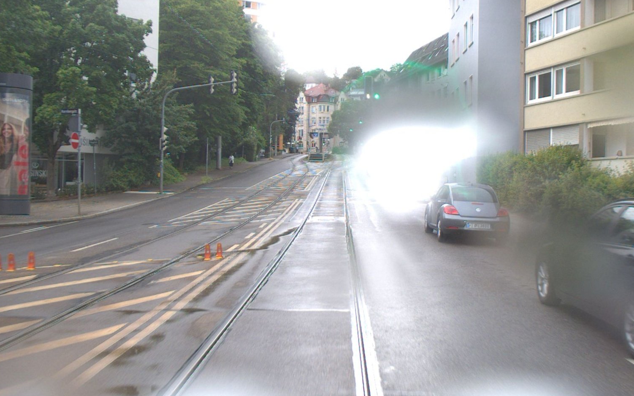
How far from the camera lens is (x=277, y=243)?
15.9m

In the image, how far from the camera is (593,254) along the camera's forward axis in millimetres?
7384

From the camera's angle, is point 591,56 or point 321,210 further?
point 591,56

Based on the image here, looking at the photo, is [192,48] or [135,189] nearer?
[135,189]

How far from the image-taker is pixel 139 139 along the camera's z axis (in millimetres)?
43794

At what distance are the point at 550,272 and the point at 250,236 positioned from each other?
1013 centimetres

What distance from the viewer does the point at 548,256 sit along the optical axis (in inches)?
354

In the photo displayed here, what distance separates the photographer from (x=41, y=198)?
119ft

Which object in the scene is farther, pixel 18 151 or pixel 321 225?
pixel 18 151

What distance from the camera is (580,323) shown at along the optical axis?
25.0ft

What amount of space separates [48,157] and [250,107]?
29.1 metres

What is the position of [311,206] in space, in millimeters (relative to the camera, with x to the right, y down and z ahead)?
(-248, 335, 29837)

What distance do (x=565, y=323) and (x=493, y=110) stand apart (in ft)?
98.8

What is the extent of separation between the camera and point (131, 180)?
40029 mm

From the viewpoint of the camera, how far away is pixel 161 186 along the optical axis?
4431cm

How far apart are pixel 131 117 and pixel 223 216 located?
19.7m

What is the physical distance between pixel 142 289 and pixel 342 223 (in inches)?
492

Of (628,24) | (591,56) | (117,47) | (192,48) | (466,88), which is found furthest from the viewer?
(192,48)

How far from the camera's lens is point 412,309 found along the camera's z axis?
8345 mm

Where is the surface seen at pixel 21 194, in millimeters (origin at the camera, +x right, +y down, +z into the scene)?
(-10509, -126, 24805)

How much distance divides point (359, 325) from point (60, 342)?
9.67 ft

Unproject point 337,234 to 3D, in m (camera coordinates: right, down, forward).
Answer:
(0.55, 0.94, 18.48)

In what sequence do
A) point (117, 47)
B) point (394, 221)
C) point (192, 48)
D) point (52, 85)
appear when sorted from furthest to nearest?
point (192, 48), point (52, 85), point (117, 47), point (394, 221)
